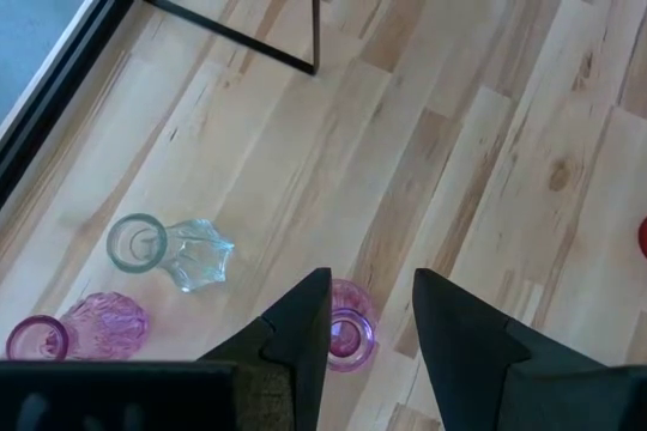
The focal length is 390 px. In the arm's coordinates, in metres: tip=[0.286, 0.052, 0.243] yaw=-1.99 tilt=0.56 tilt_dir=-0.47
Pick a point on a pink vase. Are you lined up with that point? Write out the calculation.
Pink vase: at (349, 338)
Where the gripper would land: (347, 298)
Gap right in the image ≈ -0.004 m
Gap up in the image ≈ -0.024 m
Image right, in the arm's axes = (cos(yaw), sin(yaw)) = (cos(-1.99), sin(-1.99)) = (-0.407, -0.913)
Image up, in the arm's axes = (-sin(yaw), cos(yaw)) = (0.913, -0.407)
Move = gap right × image right + gap up × image up = -0.004 × (-0.407, -0.913) + (-0.024) × (0.913, -0.407) = (-0.020, 0.013) m
New position = tip + move = (0.286, 0.052) + (-0.020, 0.013) = (0.266, 0.065) m
Length of the move = √((-0.020)² + 0.013²) = 0.024 m
Lined up (within 0.02 m)? 0.024 ≥ 0.02, so no
